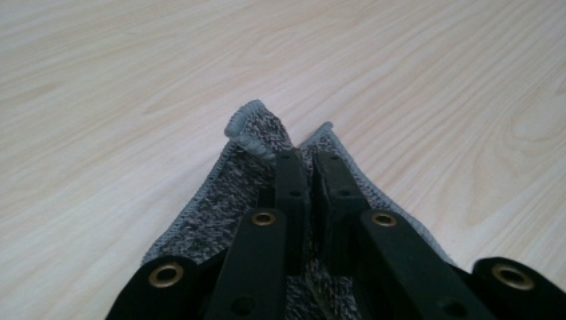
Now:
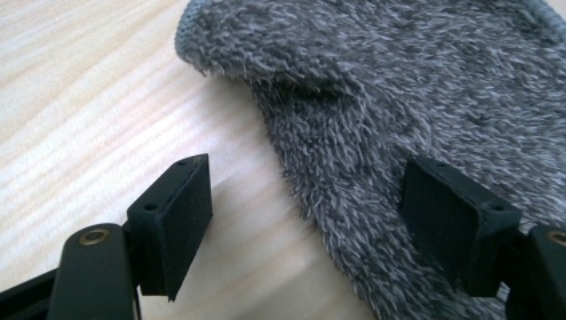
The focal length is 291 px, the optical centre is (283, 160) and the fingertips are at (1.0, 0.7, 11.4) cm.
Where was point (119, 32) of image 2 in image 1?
[120, 225]
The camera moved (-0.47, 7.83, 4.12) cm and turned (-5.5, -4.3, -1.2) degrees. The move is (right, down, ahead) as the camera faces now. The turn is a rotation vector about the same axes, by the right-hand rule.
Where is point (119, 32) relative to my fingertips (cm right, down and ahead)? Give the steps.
Same point in image 1: (120, 225)
Lens distortion: small
With the camera's turn undone = (120, 225) rotated by (5.5, 4.3, 1.2) degrees = (149, 191)
Disparity in y = 191 - 32 = 159 px
Pixels from centre = 191 - 160 = 31 px
Depth = (focal length * move down - pixels from centre * move ahead) / disparity = (291 * 7.83 - 31 * 4.12) / 159 = (2278.53 - 127.72) / 159 = 2150.81 / 159 = 13.5 cm
Right of the camera = (x - centre x) * depth / focal length = (119 - 283) * 13.5 / 291 = -7.6 cm
Down from the camera = (y - centre y) * depth / focal length = (32 - 160) * 13.5 / 291 = -5.9 cm
From the fingertips = (right, down, depth) - fingertips = (-7.6, -5.9, 13.5) - (1.0, 0.7, 11.4) = (-8.6, -6.6, 2.1) cm
Between the fingers? no
